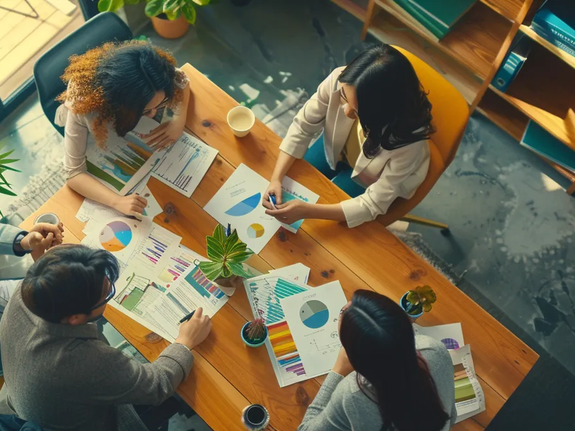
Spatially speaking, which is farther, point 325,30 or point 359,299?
point 325,30

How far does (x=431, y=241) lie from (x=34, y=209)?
196 centimetres

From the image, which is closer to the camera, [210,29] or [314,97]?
[314,97]

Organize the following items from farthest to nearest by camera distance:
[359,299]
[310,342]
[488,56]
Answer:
[488,56], [310,342], [359,299]

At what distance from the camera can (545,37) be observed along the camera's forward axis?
2735mm

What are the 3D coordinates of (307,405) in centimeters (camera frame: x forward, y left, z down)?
(184, -5, 55)

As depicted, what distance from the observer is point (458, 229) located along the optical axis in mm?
3129

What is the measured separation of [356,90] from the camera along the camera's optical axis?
188 cm

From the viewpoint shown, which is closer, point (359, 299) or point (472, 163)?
point (359, 299)

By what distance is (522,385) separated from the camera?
2.83 meters

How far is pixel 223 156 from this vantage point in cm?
218

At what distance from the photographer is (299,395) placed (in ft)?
6.05

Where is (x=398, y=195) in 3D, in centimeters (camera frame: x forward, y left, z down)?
(214, -36, -7)

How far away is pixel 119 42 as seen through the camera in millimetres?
2370

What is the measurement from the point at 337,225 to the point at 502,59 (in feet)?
4.50

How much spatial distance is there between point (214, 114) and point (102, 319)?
90cm

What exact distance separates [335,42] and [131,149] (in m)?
1.80

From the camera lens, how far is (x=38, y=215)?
2.03m

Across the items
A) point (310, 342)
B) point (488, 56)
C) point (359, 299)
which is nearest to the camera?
point (359, 299)

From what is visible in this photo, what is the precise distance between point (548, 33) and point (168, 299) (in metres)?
1.91

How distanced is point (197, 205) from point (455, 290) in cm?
86

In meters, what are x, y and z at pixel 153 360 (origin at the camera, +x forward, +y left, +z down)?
(1.87, 0.42, 0.45)

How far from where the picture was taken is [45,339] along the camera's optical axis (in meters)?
1.59
